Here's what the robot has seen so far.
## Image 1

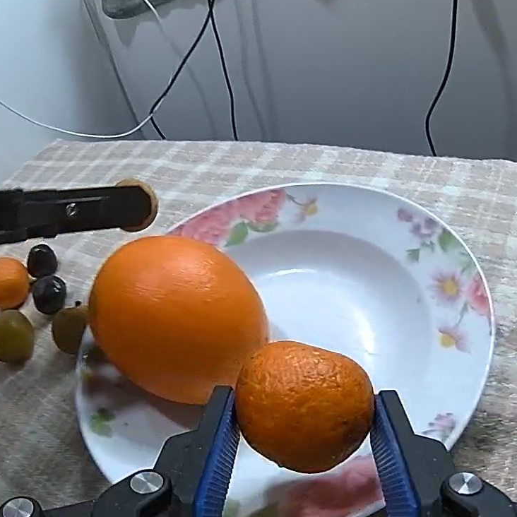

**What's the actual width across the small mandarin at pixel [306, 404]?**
about 0.036 m

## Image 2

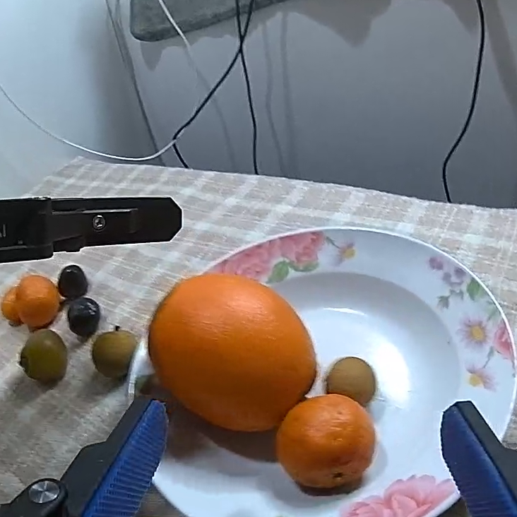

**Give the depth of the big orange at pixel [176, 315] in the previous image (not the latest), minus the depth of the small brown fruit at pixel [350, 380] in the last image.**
-0.040 m

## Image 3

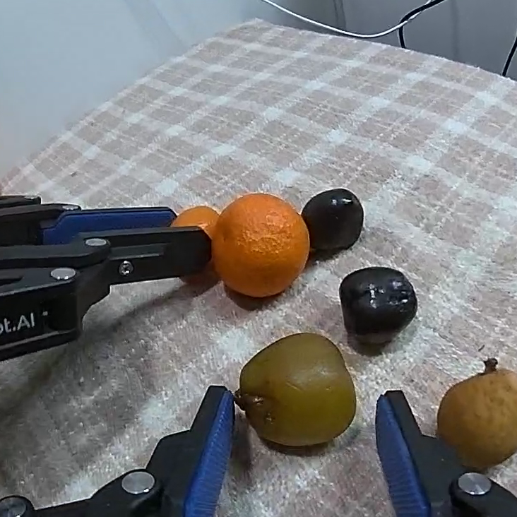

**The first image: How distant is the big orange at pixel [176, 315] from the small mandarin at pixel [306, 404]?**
about 0.065 m

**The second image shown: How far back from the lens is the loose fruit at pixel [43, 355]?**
about 0.228 m

